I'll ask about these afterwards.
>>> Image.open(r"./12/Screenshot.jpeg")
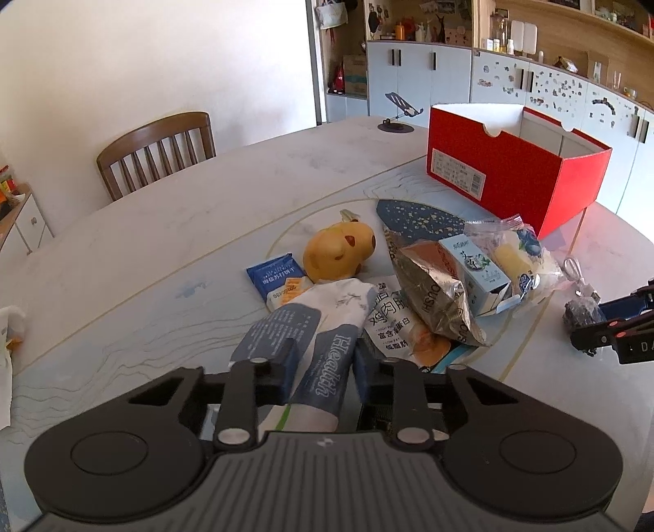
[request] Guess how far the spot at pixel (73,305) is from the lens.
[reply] 11.1 inches
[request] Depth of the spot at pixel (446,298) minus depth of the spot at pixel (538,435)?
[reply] 5.5 inches
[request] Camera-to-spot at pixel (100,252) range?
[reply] 14.0 inches
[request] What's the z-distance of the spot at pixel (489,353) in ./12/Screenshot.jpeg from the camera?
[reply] 8.3 inches
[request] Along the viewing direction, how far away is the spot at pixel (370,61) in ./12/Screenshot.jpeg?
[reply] 88.7 inches
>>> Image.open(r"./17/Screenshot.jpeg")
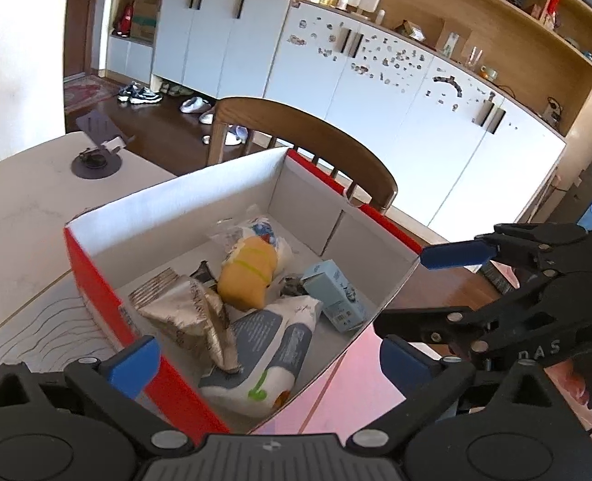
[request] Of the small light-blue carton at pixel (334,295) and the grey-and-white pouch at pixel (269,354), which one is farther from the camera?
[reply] the small light-blue carton
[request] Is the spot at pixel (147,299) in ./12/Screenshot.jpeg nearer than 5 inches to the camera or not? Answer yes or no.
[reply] no
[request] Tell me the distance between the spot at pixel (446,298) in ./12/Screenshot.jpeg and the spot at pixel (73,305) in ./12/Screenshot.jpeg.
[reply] 15.7 inches
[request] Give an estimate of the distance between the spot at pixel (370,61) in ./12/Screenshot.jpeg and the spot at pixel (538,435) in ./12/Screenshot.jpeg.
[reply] 116.0 inches
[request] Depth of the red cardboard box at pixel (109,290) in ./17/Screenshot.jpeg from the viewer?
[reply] 7.9 inches
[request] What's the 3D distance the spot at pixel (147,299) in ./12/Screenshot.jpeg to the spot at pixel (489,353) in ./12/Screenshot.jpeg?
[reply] 12.7 inches
